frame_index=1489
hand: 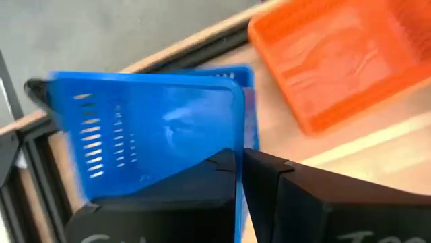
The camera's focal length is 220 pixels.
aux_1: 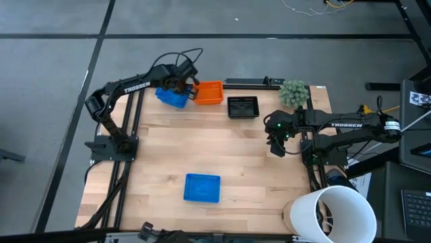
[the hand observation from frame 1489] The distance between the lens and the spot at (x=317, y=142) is 24 cm.
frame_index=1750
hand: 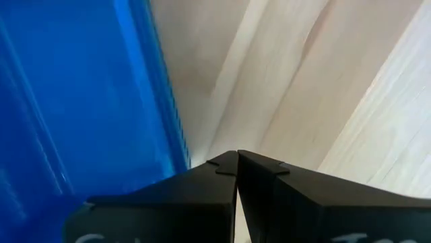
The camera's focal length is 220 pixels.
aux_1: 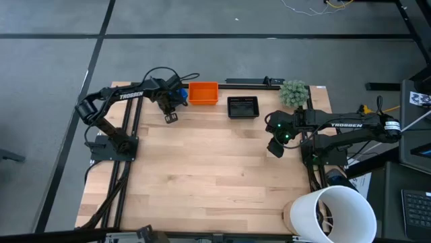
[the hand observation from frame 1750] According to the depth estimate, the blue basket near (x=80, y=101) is 16 cm from the camera.
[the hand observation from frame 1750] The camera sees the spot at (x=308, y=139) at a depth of 16 cm.
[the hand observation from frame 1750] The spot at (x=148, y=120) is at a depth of 16 cm.
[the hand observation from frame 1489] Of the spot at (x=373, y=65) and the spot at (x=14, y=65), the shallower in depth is the spot at (x=373, y=65).
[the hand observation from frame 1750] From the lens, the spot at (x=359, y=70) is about 14 cm away.
